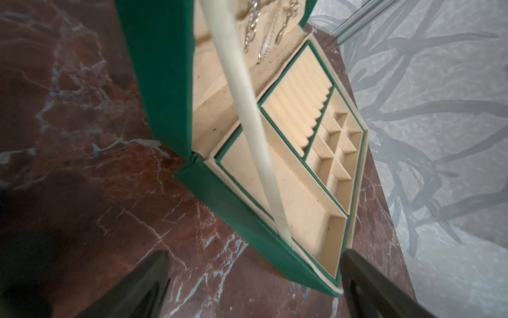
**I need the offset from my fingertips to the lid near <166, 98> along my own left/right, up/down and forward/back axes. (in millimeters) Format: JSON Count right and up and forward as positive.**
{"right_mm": -37, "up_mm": 75, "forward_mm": 17}

